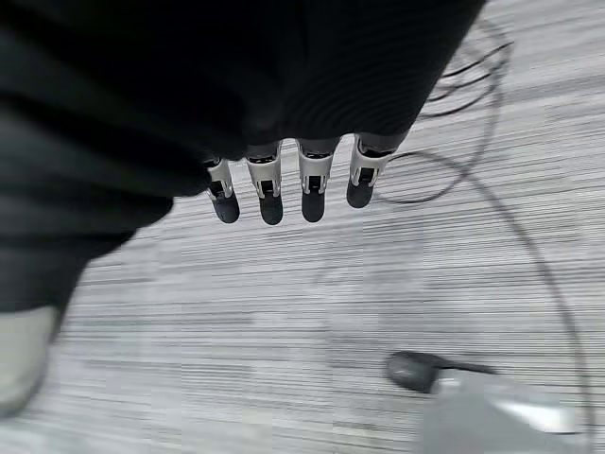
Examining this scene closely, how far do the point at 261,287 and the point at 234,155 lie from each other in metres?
0.654

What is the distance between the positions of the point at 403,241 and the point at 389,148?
22.34 inches

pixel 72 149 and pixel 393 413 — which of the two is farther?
pixel 393 413

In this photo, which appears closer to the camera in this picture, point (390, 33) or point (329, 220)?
point (390, 33)

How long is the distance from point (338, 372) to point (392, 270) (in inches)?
9.44

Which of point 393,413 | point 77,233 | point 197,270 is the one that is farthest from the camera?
point 197,270

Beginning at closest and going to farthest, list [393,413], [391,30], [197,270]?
[391,30] → [393,413] → [197,270]

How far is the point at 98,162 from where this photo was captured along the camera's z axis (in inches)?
2.65

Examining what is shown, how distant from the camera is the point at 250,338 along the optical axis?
2.264 ft

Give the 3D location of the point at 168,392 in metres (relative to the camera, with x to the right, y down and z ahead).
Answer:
(-0.295, 0.373, 0.740)

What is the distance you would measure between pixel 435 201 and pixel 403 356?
313mm

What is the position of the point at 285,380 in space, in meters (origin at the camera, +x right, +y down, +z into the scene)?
(-0.007, 0.303, 0.650)

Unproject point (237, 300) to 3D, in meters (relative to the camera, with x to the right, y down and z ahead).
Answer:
(-0.121, 0.141, 0.715)

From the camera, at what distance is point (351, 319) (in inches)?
24.72

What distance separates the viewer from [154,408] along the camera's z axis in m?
0.744

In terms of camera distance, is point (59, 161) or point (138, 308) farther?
point (138, 308)

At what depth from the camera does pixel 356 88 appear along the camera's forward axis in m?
0.056

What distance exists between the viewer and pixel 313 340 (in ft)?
2.114

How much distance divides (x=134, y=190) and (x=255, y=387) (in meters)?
0.699

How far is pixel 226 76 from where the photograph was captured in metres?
0.046

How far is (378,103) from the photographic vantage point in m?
0.061

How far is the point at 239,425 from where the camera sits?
2.185 feet

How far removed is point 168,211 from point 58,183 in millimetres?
27
